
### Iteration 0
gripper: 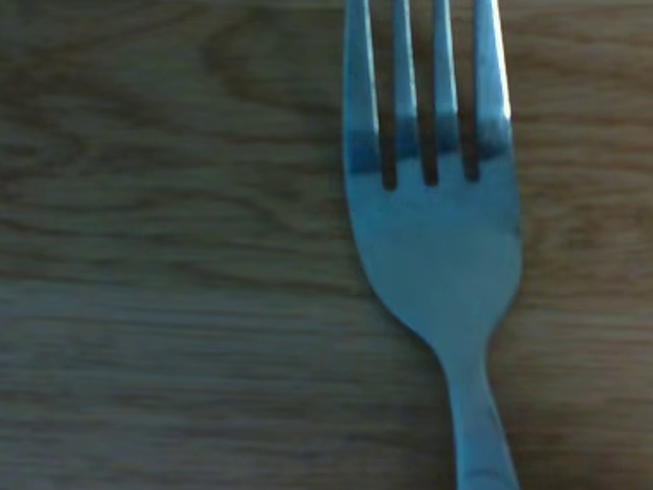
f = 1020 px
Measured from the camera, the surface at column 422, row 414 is 160 millimeters away.
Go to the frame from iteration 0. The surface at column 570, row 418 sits 161 millimeters from the camera.
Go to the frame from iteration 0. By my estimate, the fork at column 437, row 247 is 165 millimeters from the camera.

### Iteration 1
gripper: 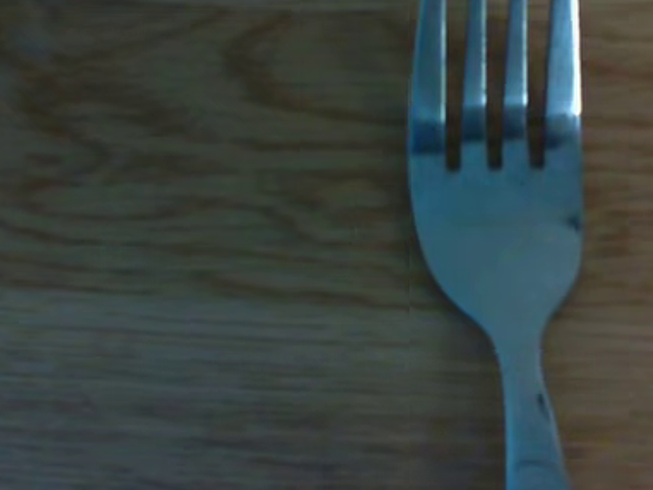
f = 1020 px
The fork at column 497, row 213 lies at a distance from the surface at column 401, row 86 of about 28 millimeters.
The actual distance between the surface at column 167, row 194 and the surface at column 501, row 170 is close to 55 millimeters.
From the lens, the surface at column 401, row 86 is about 173 millimeters away.

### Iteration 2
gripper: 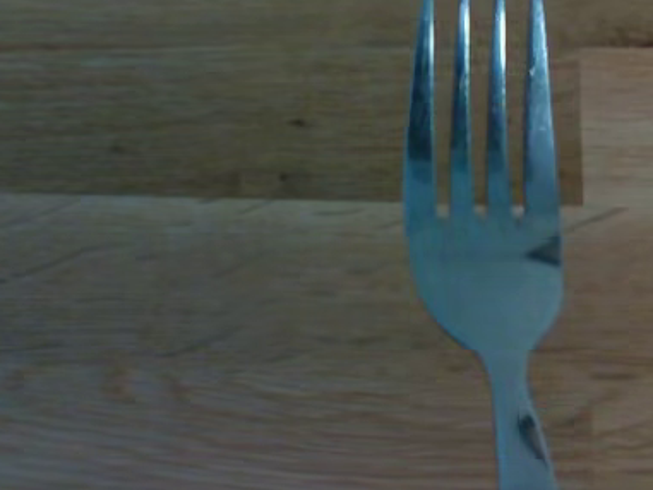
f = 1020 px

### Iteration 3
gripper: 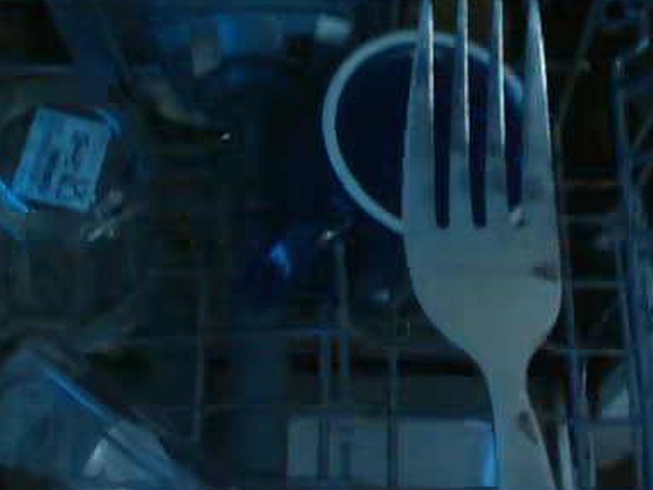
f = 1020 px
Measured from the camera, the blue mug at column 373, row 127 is 392 millimeters away.
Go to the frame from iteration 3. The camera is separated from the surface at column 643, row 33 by 408 millimeters.

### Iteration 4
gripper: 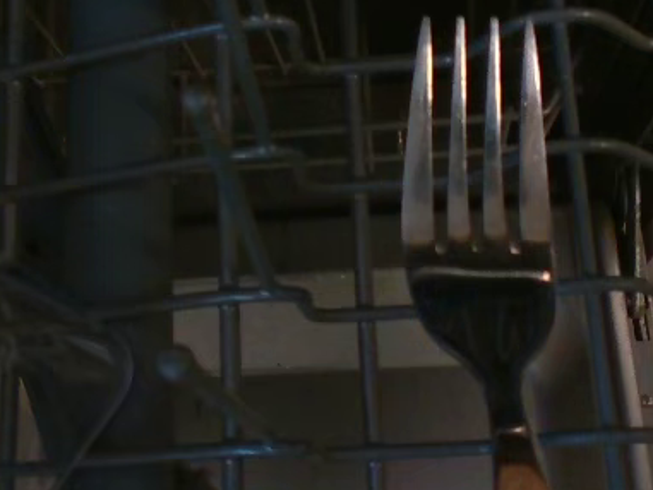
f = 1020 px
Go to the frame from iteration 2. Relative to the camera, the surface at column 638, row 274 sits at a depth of 284 millimeters.
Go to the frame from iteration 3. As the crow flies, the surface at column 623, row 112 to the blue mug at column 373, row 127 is 115 millimeters.
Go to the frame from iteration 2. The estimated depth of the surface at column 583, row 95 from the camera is 301 millimeters.
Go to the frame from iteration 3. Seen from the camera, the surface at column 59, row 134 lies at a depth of 342 millimeters.
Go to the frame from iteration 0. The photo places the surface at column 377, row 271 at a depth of 164 millimeters.
